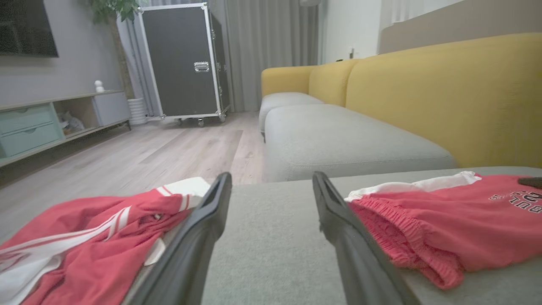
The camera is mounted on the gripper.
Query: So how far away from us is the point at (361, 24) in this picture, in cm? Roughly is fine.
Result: about 188 cm
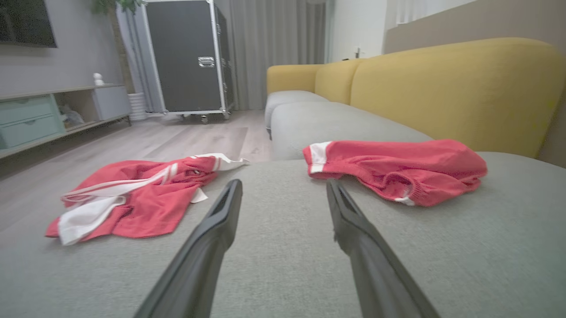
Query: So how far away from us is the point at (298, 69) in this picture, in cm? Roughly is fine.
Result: about 275 cm
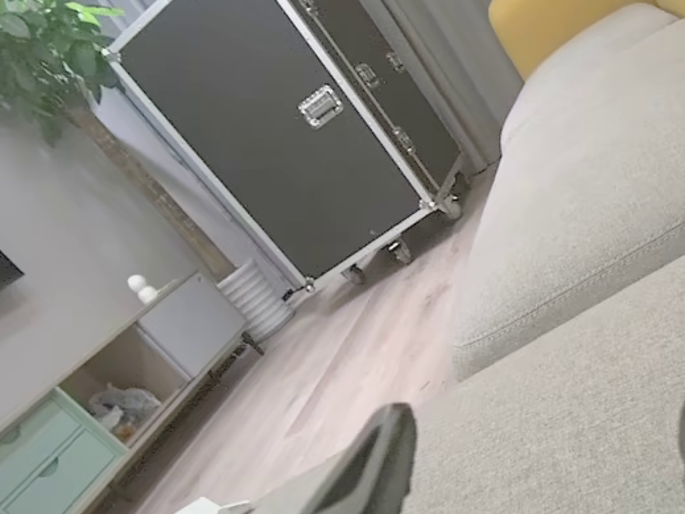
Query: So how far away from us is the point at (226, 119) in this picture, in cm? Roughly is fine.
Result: about 291 cm
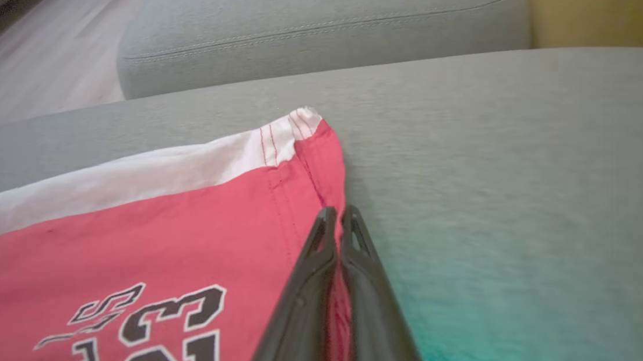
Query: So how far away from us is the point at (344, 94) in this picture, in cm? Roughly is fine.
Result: about 19 cm
